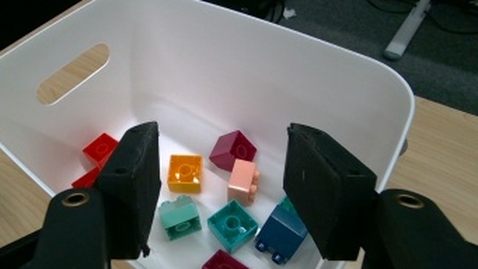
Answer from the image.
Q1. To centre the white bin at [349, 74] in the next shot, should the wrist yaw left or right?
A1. Right

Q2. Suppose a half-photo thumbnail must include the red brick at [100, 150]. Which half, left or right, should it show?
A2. Left

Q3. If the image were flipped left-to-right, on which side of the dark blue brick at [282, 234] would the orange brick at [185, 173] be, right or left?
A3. Right

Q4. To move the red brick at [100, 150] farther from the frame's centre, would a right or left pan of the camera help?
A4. Right

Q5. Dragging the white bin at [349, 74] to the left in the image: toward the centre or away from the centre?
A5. Toward the centre

